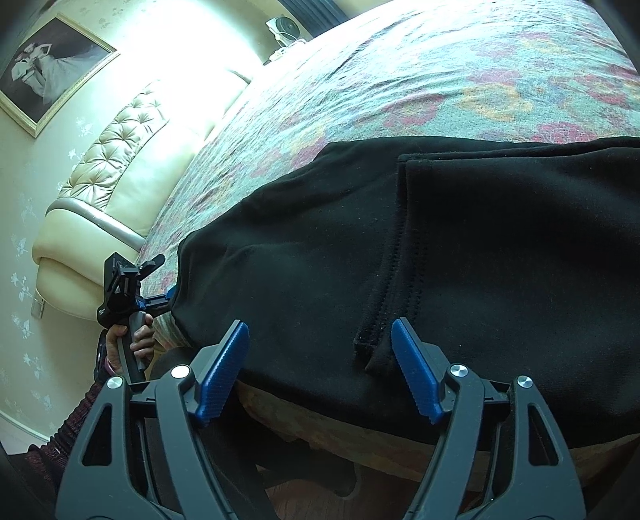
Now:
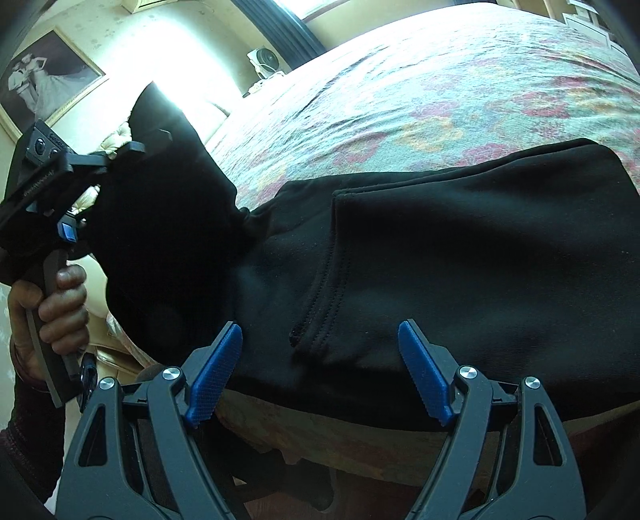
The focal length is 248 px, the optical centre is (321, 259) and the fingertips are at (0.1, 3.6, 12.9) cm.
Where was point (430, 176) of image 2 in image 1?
[515, 149]
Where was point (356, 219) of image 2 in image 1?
[432, 193]
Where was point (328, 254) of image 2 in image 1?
[396, 234]
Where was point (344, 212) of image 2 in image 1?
[417, 183]
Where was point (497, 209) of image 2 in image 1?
[600, 199]
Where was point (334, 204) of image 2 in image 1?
[404, 172]
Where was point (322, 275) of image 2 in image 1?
[390, 261]
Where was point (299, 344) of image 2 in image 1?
[367, 353]
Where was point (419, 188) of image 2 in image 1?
[509, 162]
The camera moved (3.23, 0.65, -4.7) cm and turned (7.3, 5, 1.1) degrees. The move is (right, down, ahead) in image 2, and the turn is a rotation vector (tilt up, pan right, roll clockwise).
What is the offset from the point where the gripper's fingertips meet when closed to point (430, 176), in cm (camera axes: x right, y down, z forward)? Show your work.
Same point in image 1: (515, 149)
Lens distortion: too large to triangulate
Estimated depth ≈ 16.5 cm
Right of the camera ≈ 8.1 cm
Down from the camera ≈ -6.2 cm
Offset = (right, down, depth) - fingertips = (8.1, -6.2, 16.5) - (0.1, 3.6, 12.9) = (8.0, -9.8, 3.6) cm
Between the fingers? no
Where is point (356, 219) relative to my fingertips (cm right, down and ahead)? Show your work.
Same point in image 1: (432, 193)
Lens distortion: too large to triangulate
Estimated depth ≈ 18.2 cm
Right of the camera = (x - centre x) · depth / focal length = (356 - 321) · 18.2 / 248 = 2.6 cm
Down from the camera = (y - centre y) · depth / focal length = (219 - 259) · 18.2 / 248 = -2.9 cm
Offset = (right, down, depth) - fingertips = (2.6, -2.9, 18.2) - (0.1, 3.6, 12.9) = (2.5, -6.5, 5.3) cm
Between the fingers? no
